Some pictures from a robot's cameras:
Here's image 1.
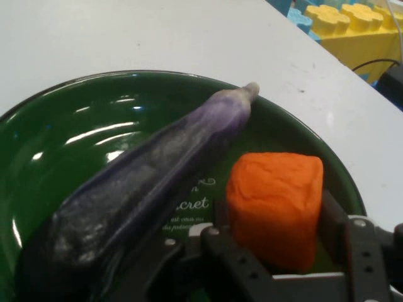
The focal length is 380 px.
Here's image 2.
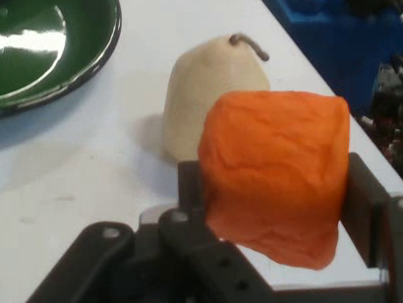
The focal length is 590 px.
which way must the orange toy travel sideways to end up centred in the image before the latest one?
left
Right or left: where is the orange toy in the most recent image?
right
